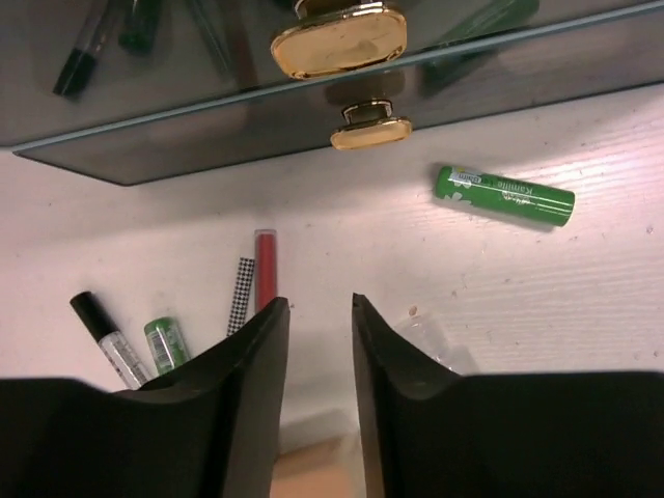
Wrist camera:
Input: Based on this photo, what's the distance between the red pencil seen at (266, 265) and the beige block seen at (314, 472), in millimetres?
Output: 113 millimetres
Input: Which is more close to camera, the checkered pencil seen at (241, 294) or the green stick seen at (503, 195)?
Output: the green stick
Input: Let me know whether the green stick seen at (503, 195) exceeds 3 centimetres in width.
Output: no
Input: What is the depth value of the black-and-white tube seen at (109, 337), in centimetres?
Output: 25.6 centimetres
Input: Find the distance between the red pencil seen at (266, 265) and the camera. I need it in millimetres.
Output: 239 millimetres
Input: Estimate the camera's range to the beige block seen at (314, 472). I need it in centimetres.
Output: 20.6 centimetres
